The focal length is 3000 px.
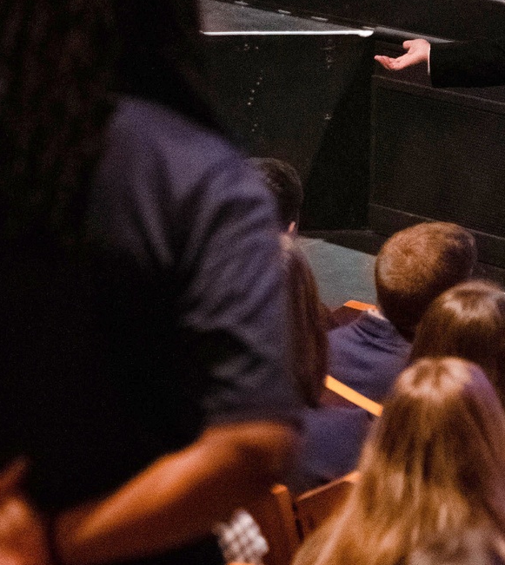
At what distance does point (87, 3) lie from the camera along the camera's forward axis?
2191mm

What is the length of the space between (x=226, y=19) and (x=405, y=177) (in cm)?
105

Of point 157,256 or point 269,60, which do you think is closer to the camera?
point 157,256

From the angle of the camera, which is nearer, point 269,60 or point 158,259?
point 158,259

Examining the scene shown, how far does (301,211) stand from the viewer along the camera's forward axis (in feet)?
33.9

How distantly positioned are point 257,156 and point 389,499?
685 cm

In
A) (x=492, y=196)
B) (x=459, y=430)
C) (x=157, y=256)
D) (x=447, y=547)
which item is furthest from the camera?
(x=492, y=196)

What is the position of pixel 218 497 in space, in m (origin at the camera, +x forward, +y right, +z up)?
(2.12, -0.02, -0.15)

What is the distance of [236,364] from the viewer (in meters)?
2.11

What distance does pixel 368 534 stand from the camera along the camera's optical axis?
144 inches

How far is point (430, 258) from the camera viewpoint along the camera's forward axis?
579 centimetres

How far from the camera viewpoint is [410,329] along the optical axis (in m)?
5.77

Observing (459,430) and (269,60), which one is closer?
(459,430)

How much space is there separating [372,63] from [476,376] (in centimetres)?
684

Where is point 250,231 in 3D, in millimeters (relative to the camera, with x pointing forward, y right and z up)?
(2119, -1, 36)

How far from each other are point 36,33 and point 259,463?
37cm

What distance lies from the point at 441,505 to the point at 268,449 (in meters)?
1.40

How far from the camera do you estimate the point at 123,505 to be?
2.13 meters

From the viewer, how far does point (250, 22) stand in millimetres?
10687

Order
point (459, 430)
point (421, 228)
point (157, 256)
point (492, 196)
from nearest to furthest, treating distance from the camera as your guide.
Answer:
point (157, 256), point (459, 430), point (421, 228), point (492, 196)

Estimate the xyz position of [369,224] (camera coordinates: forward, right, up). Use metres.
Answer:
(10.43, 0.41, 0.20)

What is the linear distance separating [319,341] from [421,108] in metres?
4.86

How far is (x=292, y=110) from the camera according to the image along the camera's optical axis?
10.4 meters
